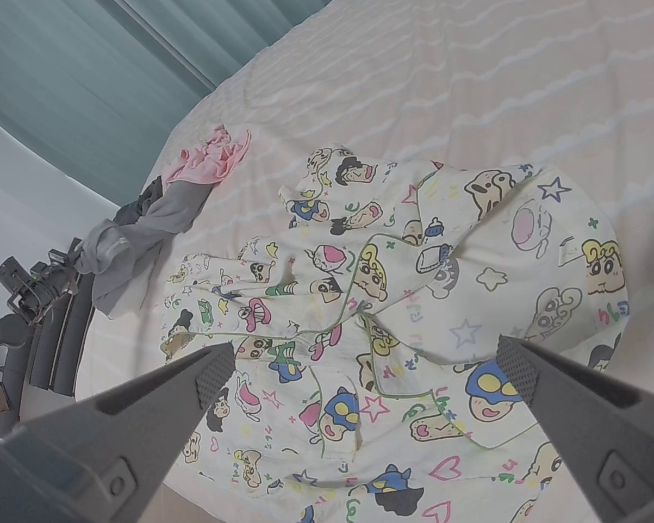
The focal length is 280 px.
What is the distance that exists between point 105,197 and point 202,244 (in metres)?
2.456

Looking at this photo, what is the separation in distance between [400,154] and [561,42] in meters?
0.261

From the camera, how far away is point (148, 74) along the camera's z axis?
1238mm

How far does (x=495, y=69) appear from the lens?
0.256 m

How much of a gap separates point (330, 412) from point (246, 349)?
0.133 metres

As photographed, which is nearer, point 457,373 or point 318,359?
point 457,373

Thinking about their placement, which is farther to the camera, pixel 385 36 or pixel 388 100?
pixel 385 36

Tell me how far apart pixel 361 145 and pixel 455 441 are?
1.122ft

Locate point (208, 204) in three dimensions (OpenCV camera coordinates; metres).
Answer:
(-0.266, -0.118, 0.599)

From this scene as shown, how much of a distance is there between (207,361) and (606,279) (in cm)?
22.7

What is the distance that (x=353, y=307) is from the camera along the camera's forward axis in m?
0.258

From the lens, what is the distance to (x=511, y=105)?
232 mm

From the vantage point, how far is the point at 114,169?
6.192 feet

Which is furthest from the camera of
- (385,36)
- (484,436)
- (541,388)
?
(385,36)

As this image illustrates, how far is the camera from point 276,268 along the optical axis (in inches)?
13.10

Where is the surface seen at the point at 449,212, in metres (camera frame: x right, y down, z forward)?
(0.101, -0.038, 0.216)

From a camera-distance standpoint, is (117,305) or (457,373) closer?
(457,373)

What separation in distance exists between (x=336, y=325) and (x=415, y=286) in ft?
0.274

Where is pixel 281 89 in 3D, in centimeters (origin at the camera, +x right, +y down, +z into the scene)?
(-12.3, -42.4, 62.1)

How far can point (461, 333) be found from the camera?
203 mm

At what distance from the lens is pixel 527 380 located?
7.3 cm

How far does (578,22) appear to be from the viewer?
0.190 m

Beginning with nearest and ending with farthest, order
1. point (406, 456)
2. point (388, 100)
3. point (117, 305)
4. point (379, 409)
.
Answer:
point (406, 456)
point (379, 409)
point (388, 100)
point (117, 305)
